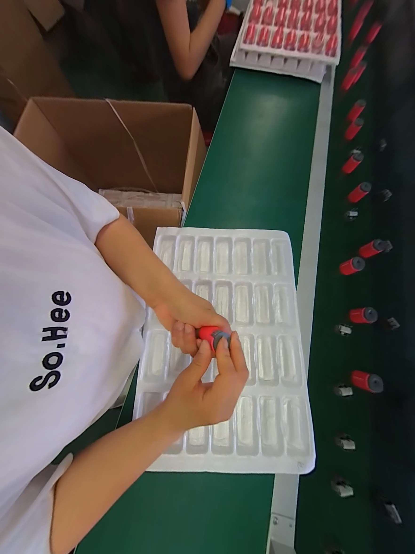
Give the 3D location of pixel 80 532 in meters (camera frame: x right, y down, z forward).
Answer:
(-0.157, 0.316, 0.221)

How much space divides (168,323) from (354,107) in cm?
81.5

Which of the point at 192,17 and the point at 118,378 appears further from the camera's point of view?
the point at 192,17

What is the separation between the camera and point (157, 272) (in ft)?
0.886

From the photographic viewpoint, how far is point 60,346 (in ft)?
0.593

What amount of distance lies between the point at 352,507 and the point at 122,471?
1.464 ft

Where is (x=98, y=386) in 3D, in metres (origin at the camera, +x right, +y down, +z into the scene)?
(-0.128, 0.128, 0.208)

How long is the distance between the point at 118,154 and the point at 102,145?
55 mm

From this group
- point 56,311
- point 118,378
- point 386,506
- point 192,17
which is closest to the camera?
point 56,311

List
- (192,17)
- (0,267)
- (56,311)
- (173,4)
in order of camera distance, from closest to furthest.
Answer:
(0,267), (56,311), (173,4), (192,17)

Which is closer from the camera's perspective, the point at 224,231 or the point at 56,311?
the point at 56,311

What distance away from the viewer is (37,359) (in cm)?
16.8

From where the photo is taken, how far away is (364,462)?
34.2cm

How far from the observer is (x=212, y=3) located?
0.564 meters

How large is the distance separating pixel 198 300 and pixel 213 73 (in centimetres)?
111.1

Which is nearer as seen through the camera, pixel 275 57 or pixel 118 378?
pixel 118 378

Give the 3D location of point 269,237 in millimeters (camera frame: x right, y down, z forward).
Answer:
(147, -93, 420)

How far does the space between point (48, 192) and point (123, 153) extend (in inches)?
24.46

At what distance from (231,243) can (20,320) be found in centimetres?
36.3

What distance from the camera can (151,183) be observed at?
78.4 cm

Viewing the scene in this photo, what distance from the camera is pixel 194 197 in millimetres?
536

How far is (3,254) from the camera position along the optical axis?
0.149 m

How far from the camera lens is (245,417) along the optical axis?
33.1 cm
